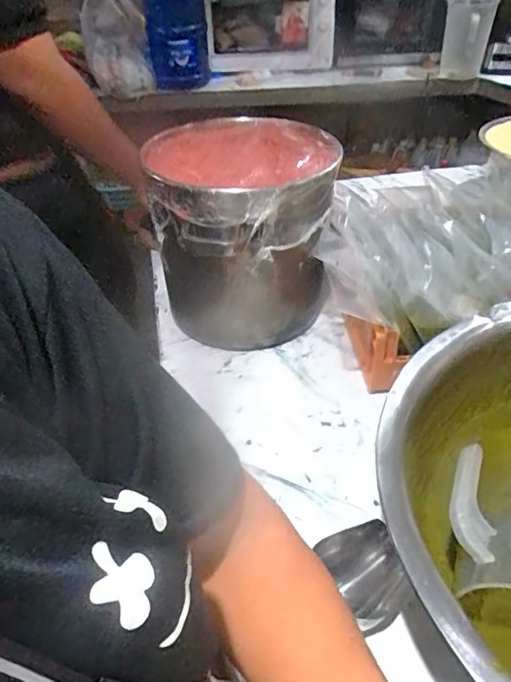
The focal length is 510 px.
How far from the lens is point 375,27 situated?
8.142 feet

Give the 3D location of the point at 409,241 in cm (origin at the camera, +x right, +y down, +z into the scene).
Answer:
(24.0, -15.5, 79.2)

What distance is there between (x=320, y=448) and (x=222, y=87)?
1.997m

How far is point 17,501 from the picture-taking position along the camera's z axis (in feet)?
0.521

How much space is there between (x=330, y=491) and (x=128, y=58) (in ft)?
6.622

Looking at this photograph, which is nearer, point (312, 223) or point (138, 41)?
point (312, 223)

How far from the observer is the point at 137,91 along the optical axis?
2.195 m

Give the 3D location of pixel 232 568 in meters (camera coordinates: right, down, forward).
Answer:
(-0.013, 0.132, 0.295)

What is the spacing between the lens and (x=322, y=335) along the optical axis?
87.4 cm

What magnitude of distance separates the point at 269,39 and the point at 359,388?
1950mm

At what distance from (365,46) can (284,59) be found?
0.676 meters

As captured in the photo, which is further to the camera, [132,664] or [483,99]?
[483,99]

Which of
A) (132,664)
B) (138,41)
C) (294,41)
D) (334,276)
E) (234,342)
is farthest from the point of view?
(294,41)

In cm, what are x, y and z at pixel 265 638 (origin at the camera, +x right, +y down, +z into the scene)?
(0.6, 16.4, 28.0)

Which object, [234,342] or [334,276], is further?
[234,342]

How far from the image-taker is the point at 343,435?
0.715 meters

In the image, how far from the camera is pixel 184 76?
204.2cm

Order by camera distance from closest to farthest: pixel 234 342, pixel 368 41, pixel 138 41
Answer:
pixel 234 342 < pixel 138 41 < pixel 368 41

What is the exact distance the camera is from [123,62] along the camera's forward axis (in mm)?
2093

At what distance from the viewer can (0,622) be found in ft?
0.497

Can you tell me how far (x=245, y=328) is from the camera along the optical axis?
2.771 feet

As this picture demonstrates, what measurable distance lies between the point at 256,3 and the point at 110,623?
243.8 centimetres

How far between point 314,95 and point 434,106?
0.603m
